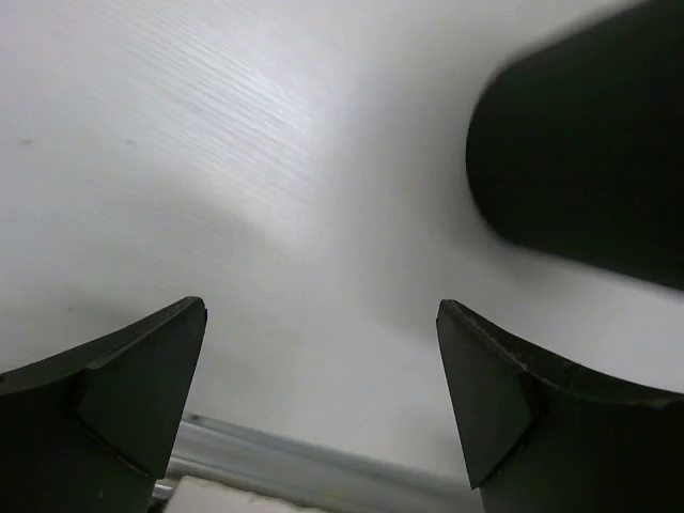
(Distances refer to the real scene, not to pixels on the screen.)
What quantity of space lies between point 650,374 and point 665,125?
1.350ft

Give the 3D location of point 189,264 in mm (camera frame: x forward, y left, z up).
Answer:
(287, 99, -3)

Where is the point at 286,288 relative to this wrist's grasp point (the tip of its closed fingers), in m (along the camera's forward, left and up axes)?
(0.165, 0.030, -0.004)

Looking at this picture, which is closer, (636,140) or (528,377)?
(528,377)

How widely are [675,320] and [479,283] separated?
29.9 centimetres

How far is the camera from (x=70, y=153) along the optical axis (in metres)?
0.251

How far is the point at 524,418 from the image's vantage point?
81mm

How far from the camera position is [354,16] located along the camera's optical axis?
295 millimetres

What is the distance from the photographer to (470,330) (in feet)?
0.369

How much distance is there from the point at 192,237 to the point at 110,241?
1.99 inches

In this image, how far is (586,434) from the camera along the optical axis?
0.060 metres

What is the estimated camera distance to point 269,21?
0.907ft

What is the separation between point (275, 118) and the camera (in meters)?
0.289

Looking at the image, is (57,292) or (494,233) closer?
(57,292)

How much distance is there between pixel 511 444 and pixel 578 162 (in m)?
0.218

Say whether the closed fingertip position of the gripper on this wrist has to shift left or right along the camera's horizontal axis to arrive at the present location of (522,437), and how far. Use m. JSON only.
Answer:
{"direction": "right", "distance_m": 0.042}

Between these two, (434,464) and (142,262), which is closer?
(142,262)

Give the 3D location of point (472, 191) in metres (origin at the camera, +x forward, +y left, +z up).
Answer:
(0.352, -0.117, 0.058)

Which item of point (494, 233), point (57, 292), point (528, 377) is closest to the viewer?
point (528, 377)

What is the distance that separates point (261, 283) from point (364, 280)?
83 mm

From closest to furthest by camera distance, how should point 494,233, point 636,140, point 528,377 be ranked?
1. point 528,377
2. point 636,140
3. point 494,233

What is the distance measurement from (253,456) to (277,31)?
0.317 metres

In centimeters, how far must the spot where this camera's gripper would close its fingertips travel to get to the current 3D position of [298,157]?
17.7

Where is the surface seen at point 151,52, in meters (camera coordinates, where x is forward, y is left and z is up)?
(0.256, 0.113, 0.128)

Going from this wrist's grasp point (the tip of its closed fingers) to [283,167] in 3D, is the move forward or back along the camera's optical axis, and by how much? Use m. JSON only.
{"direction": "forward", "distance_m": 0.148}

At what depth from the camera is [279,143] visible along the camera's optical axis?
11.54 inches

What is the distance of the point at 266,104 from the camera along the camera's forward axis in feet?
0.936
